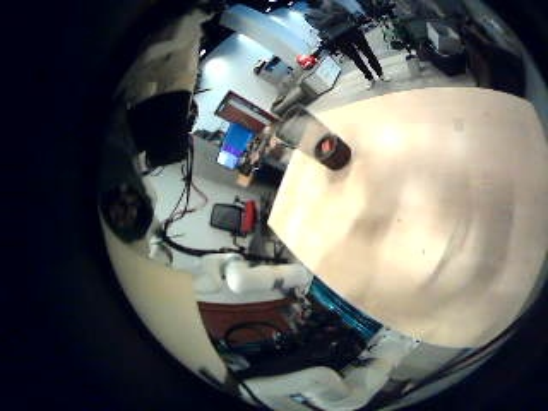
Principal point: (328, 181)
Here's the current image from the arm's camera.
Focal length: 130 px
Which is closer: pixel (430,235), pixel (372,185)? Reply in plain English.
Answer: pixel (430,235)
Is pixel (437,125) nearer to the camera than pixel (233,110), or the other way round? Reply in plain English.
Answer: Should be pixel (437,125).
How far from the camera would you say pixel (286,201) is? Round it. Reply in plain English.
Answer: It's roughly 66 centimetres from the lens.
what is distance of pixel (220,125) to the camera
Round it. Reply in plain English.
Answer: Maybe 270 centimetres.
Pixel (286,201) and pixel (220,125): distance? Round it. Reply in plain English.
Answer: Roughly 385 centimetres.
